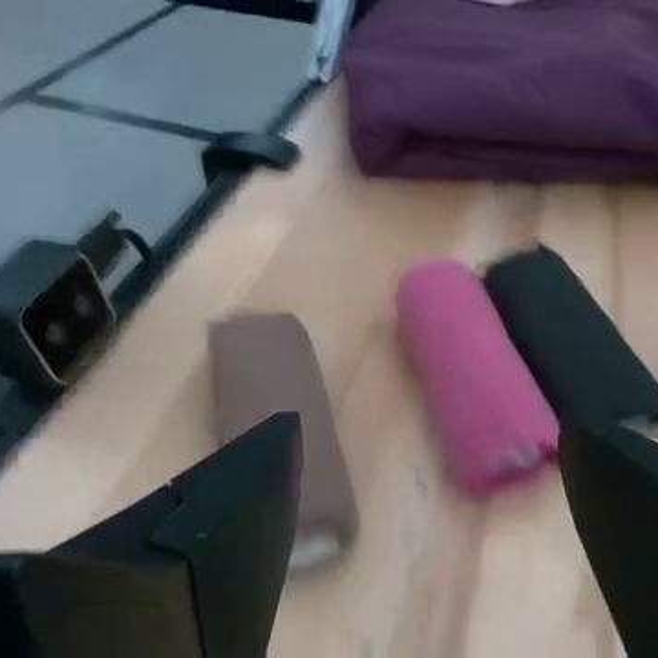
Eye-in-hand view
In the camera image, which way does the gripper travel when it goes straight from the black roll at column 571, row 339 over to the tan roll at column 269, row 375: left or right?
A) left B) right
A
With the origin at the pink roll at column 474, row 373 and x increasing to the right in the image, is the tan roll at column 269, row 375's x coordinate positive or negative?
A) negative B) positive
A
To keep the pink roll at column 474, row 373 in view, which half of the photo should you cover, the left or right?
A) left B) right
A
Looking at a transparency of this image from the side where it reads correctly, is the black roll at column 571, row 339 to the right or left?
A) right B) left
A
